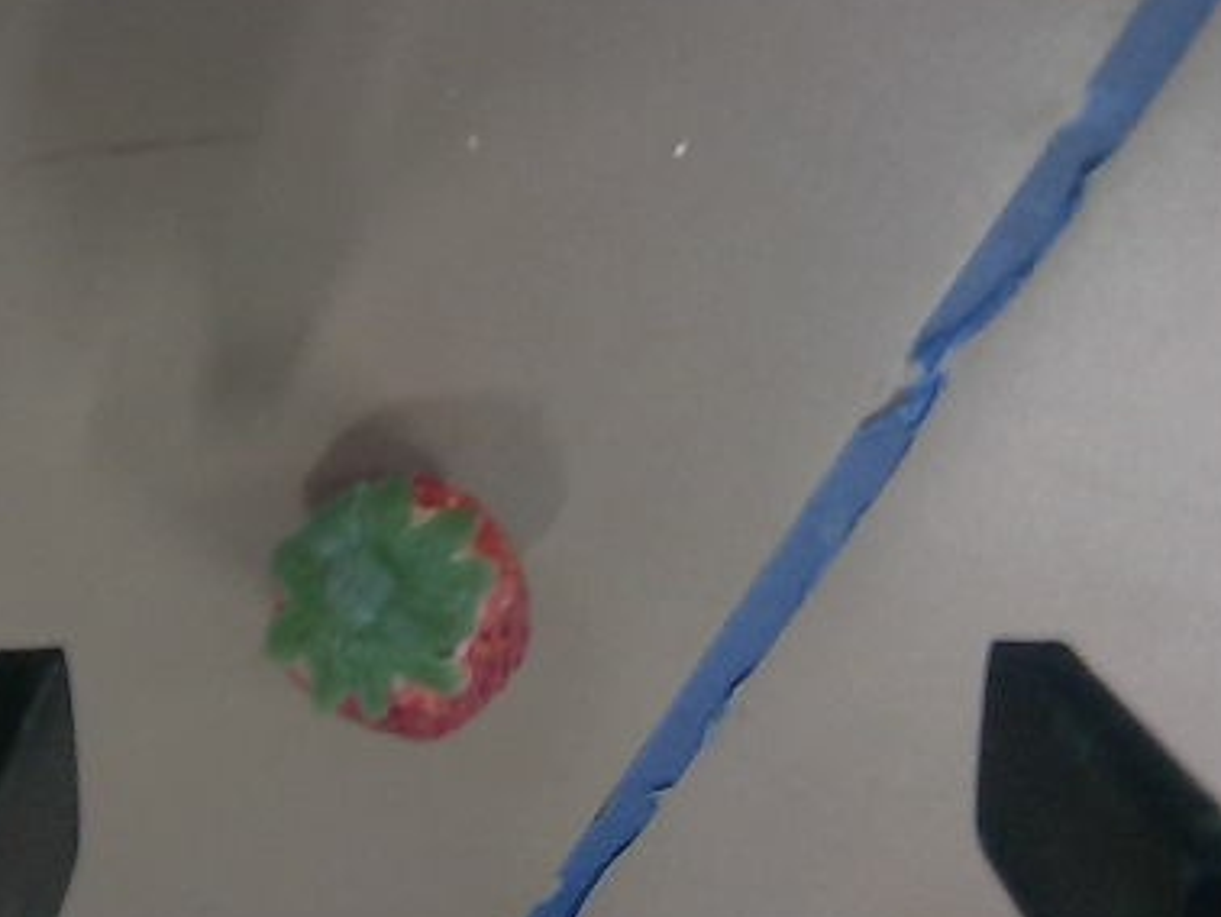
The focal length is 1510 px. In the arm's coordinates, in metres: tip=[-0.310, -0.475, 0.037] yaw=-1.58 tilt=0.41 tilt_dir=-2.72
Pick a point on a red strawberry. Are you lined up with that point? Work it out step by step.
Red strawberry: pixel (405, 605)
Spot straight below the gripper: (480, 548)
Gap right in the picture: about -0.010 m
Gap up in the picture: about -0.003 m
Picture right, in the arm's axes = (cos(yaw), sin(yaw)) = (cos(-1.58), sin(-1.58)) = (-0.009, -1.000)
Picture up, in the arm's axes = (-sin(yaw), cos(yaw)) = (1.000, -0.009)
Move = gap right * picture right + gap up * picture up = -0.010 * (-0.009, -1.000) + (-0.003) * (1.000, -0.009) = (-0.003, 0.010) m
Target = tip + move = (-0.310, -0.475) + (-0.003, 0.010) = (-0.313, -0.465) m
Length of the move = sqrt((-0.003)^2 + 0.010^2) = 0.010 m
Lined up (within 0.02 m)? 0.010 < 0.02, so yes
